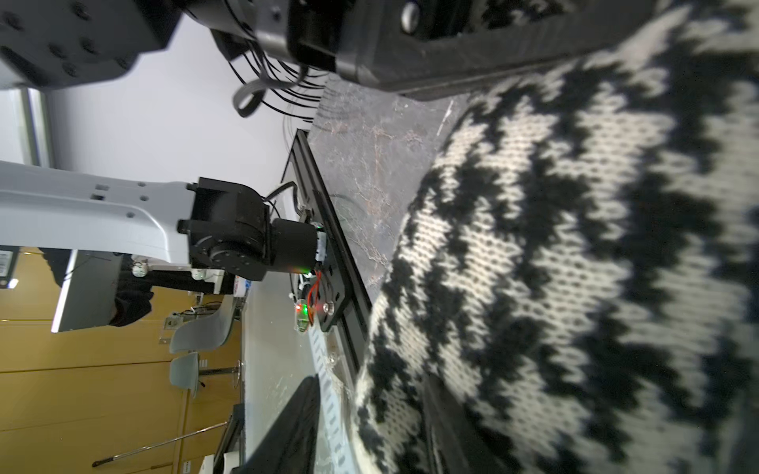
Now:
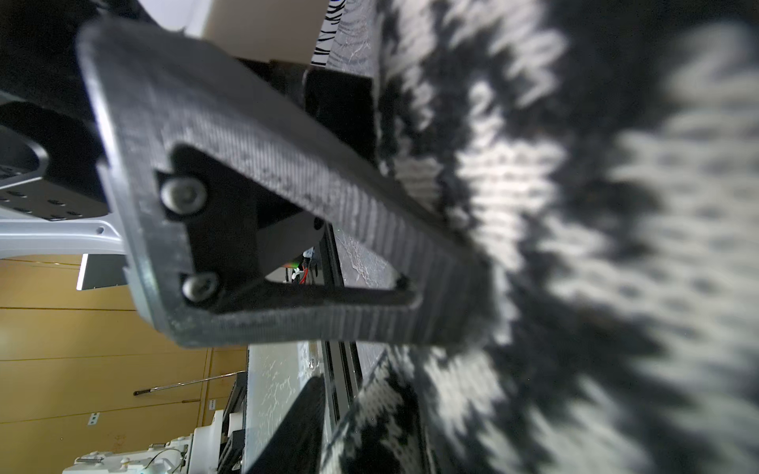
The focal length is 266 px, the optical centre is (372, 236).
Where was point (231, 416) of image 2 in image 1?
[226, 455]
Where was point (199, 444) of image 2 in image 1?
out of view
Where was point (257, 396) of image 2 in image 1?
[260, 423]
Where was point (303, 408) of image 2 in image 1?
on the gripper
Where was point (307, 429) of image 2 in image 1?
on the gripper
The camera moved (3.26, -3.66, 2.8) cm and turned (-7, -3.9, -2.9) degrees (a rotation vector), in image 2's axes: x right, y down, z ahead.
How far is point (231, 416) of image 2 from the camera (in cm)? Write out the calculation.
Match in image 1: (226, 455)
Lens distortion: small, but non-square pixels can throw off triangulation
Estimated depth ≈ 62.5 cm
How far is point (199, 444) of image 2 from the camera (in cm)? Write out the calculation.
Match in image 1: out of view, so can't triangulate
Estimated depth ≈ 71.6 cm
